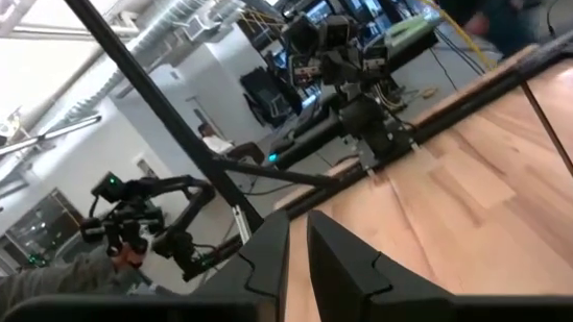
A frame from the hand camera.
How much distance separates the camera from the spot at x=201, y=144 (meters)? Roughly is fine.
0.81 m
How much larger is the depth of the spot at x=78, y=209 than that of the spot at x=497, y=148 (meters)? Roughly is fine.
4.33 m
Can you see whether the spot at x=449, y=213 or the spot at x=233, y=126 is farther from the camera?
the spot at x=233, y=126
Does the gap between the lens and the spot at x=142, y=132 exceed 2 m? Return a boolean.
true
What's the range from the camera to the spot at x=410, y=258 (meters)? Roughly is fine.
0.46 m
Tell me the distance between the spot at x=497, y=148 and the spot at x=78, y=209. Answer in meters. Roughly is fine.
5.58 m
